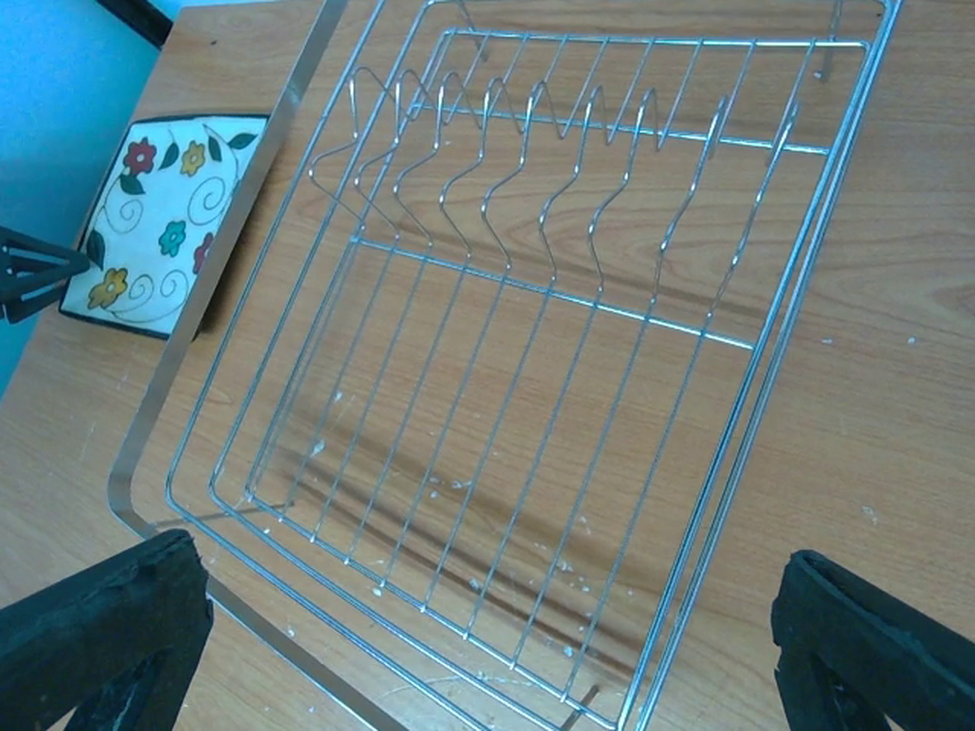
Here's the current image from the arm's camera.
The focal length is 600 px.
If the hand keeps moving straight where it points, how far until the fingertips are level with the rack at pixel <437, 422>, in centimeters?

25.3 cm

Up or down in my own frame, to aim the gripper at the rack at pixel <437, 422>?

Down

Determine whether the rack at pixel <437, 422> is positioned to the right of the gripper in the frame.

No

